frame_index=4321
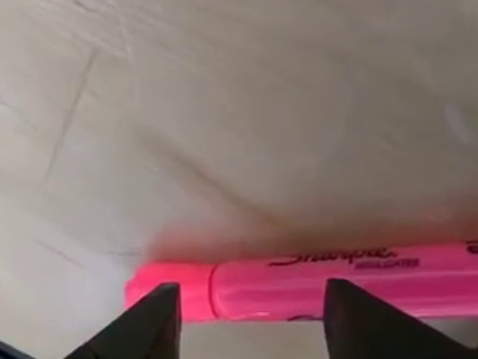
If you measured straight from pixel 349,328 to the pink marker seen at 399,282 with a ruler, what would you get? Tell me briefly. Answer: Just about 0.037 m.
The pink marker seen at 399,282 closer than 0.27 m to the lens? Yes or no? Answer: Yes
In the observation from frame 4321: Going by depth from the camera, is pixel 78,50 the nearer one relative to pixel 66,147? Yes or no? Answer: Yes
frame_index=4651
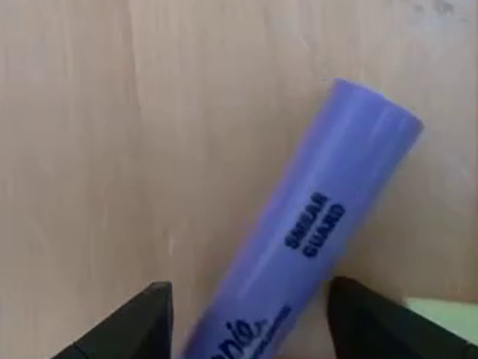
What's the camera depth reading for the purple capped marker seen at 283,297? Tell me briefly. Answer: The depth is 0.094 m.
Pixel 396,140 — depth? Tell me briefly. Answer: Around 0.091 m.
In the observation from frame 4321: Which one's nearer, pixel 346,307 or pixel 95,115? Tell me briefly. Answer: That's pixel 346,307.
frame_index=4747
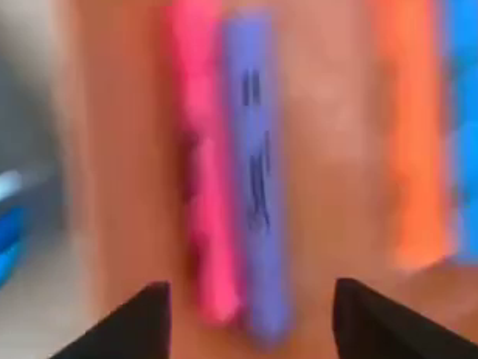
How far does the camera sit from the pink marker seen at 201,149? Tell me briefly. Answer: Estimated at 0.195 m.
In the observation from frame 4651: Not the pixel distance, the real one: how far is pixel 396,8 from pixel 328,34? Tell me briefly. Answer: About 0.013 m apart.
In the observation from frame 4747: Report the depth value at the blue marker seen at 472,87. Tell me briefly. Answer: It's about 0.192 m away.
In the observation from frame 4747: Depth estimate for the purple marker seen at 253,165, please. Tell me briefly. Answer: I'd say 0.196 m.
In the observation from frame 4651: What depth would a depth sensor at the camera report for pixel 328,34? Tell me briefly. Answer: 0.102 m.
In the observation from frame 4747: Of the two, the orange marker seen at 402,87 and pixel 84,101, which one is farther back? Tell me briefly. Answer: Looks like the orange marker seen at 402,87.
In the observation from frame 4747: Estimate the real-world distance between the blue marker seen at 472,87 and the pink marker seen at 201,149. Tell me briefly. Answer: Somewhere around 0.102 m.
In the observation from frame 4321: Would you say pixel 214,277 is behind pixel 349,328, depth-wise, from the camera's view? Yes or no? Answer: Yes
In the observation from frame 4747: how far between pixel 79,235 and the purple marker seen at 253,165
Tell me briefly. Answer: 0.079 m or so.
